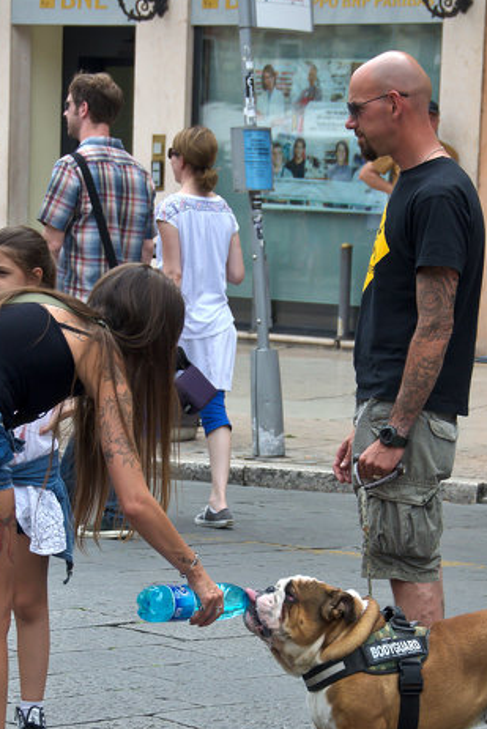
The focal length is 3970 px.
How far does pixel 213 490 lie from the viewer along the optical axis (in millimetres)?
19779

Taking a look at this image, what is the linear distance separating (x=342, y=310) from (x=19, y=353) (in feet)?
88.8

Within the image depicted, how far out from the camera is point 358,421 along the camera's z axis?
1130 cm

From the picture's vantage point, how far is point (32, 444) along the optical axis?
11.3m

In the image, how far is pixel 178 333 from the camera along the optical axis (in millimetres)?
9560

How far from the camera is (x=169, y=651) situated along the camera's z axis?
13888 millimetres

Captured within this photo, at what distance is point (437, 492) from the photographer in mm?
11161

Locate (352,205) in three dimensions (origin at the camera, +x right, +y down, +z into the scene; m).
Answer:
(0.99, -1.46, 36.38)

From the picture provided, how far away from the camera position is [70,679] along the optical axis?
13.0 metres

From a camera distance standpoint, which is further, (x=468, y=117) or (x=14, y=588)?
(x=468, y=117)

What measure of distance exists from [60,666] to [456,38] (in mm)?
21368

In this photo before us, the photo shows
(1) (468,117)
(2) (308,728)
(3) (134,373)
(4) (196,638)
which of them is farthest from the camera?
(1) (468,117)

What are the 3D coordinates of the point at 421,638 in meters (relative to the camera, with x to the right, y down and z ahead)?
(0.45, 0.69, 10.01)

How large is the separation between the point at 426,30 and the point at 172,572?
61.0 ft

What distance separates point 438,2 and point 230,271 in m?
13.7

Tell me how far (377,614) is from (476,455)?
14.0 metres

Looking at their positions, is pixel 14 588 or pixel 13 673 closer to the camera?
pixel 14 588

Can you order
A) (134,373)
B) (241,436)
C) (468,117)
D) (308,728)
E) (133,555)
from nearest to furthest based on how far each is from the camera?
(134,373) < (308,728) < (133,555) < (241,436) < (468,117)

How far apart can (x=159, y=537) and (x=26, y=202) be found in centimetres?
3162

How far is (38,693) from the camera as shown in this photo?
1114cm

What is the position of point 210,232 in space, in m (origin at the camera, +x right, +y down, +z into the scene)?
(-0.17, -0.68, 20.48)

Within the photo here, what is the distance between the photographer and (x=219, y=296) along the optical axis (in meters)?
20.5

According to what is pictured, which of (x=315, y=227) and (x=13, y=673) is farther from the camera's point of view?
(x=315, y=227)
